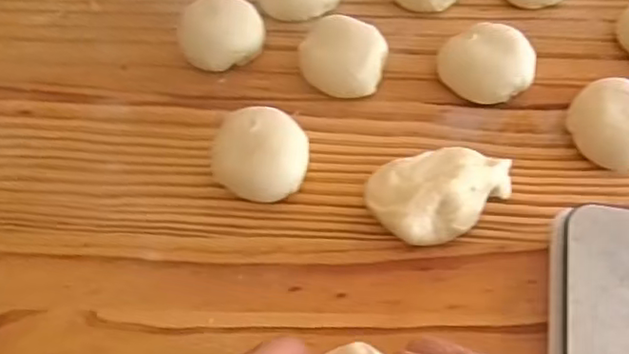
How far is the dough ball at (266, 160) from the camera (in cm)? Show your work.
Endpoints: (210, 155), (309, 155)
Actual size ≈ 6.9 cm
Size in pixels = 309 - 210 = 99 px
Focal length ≈ 620 px
Distance from the camera = focal length · actual size / size in pixels = 620 · 6.9 / 99 = 43.2 cm
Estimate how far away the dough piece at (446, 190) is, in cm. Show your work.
Endpoints: (365, 202), (511, 167)
Actual size ≈ 9.9 cm
Size in pixels = √((511 - 365)² + (202 - 167)²) = 150 px
Distance from the camera = focal length · actual size / size in pixels = 620 · 9.9 / 150 = 40.9 cm
